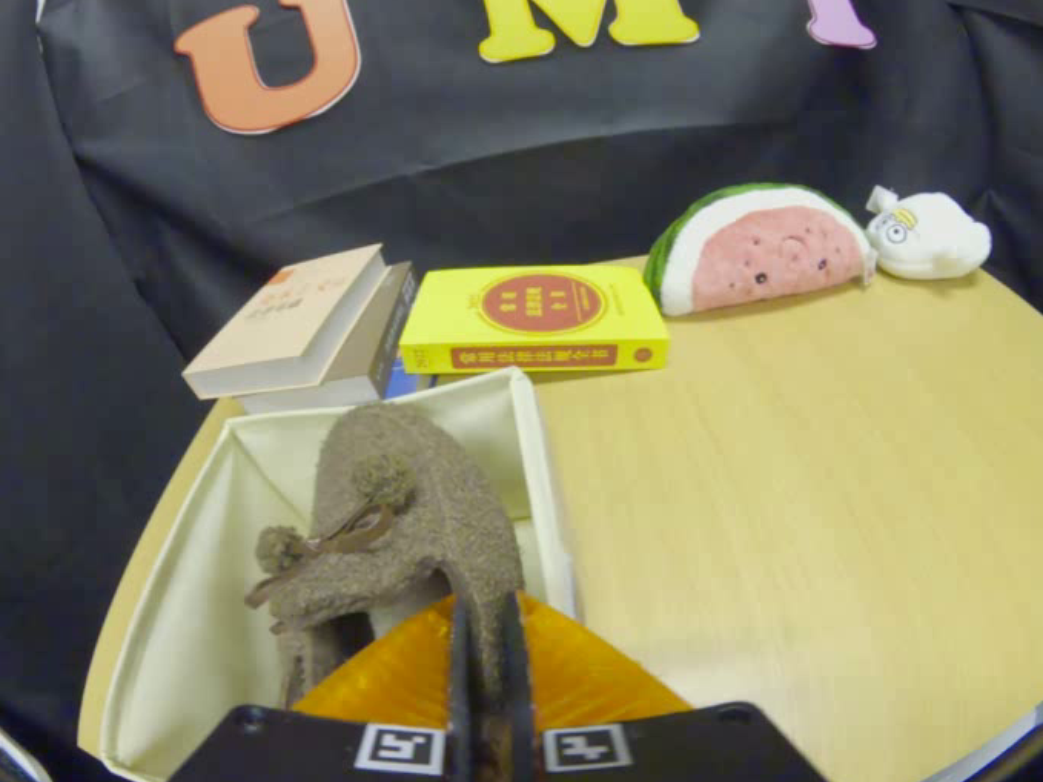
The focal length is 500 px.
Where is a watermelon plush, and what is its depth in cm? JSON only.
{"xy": [759, 243], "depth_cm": 48.3}
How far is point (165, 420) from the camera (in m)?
0.81
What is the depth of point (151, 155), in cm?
63.2
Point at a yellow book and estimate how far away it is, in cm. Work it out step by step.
Position in the image: (533, 317)
Endpoints: (407, 321), (660, 316)
Size in the image = √((660 − 407)² + (321 − 316)²) = 253 px
Actual size ≈ 26.4 cm
Depth = focal length × actual size / size in the image = 500 × 26.4 / 253 = 52.2 cm
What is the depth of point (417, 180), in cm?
72.9
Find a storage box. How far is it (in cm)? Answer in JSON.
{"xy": [200, 650], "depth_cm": 17.3}
